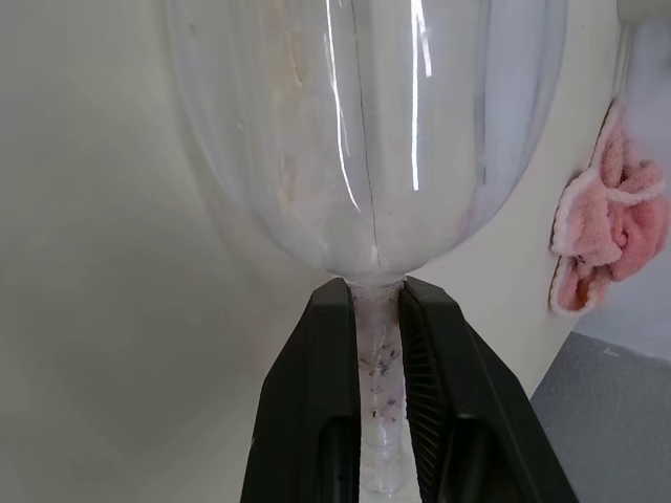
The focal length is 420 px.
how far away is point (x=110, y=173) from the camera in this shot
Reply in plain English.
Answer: The camera is separated from point (x=110, y=173) by 7.8 cm.
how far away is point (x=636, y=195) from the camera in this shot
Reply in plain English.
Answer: The camera is separated from point (x=636, y=195) by 34.9 cm.
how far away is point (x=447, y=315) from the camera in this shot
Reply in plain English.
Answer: The camera is separated from point (x=447, y=315) by 7.5 cm.
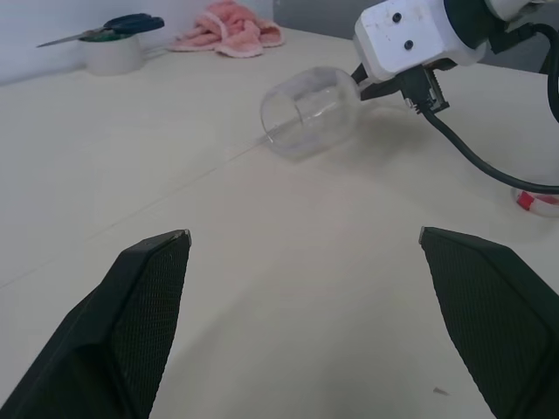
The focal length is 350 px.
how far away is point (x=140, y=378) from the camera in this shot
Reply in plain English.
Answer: The camera is separated from point (x=140, y=378) by 6.6 cm.
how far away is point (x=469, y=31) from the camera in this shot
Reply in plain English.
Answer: The camera is separated from point (x=469, y=31) by 21.3 cm.
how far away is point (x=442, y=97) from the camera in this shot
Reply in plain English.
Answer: The camera is separated from point (x=442, y=97) by 24.0 cm.
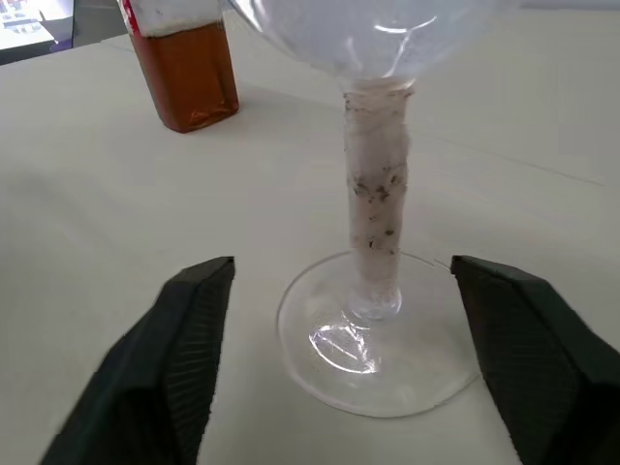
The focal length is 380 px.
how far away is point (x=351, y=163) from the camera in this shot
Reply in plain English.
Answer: The camera is separated from point (x=351, y=163) by 8.6 cm.
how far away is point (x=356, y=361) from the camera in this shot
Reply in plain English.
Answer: The camera is separated from point (x=356, y=361) by 11.8 cm.
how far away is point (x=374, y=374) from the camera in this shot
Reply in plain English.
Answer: The camera is separated from point (x=374, y=374) by 11.4 cm.
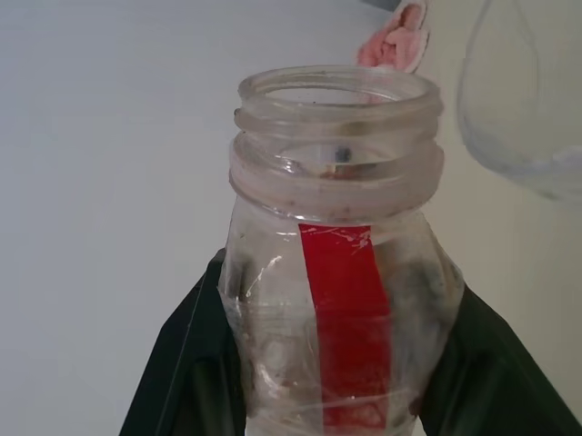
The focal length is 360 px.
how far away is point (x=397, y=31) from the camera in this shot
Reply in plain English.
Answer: The camera is separated from point (x=397, y=31) by 56.1 cm.
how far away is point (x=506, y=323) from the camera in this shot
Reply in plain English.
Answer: The camera is separated from point (x=506, y=323) by 7.1 cm.
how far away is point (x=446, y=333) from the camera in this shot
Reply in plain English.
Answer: The camera is separated from point (x=446, y=333) by 6.5 cm.
